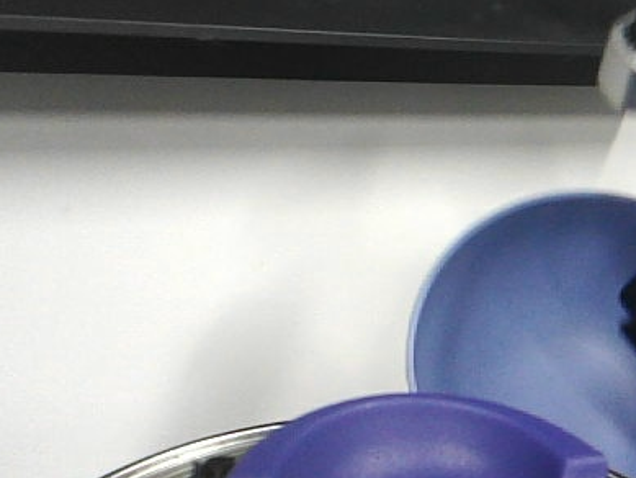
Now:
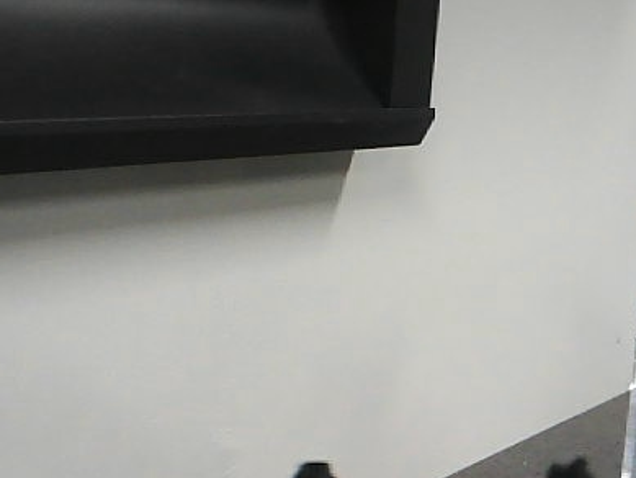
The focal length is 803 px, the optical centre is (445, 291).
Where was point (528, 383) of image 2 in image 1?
out of view
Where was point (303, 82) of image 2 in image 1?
[598, 19]
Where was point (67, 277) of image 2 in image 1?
[378, 184]
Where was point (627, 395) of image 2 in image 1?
out of view
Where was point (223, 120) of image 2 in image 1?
[526, 47]
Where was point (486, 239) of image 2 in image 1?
out of view
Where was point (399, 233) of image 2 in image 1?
out of view
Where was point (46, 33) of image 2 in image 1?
out of view
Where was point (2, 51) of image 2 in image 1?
out of view
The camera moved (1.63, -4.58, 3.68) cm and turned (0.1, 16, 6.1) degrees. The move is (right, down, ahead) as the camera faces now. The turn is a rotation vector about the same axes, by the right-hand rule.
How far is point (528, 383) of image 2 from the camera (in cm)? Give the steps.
Match in image 1: out of view, so can't triangulate
Estimated depth ≈ 74.0 cm
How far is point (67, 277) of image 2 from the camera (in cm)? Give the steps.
Match in image 1: (378, 184)
Lens distortion: small
With the camera's turn undone = (378, 184) rotated by (-0.1, -16, -6.1) degrees = (129, 199)
Parallax in y = 199 − 277 = -78 px
Pixels from centre = 199 − 291 = -92 px
Depth = (focal length × move down − pixels from centre × move ahead) ÷ parallax = (803 × (-4.58) − (-92) × 3.68) ÷ (-78) = (-3677.74 − (-338.56)) ÷ (-78) = -3339.18 ÷ (-78) = 42.8 cm
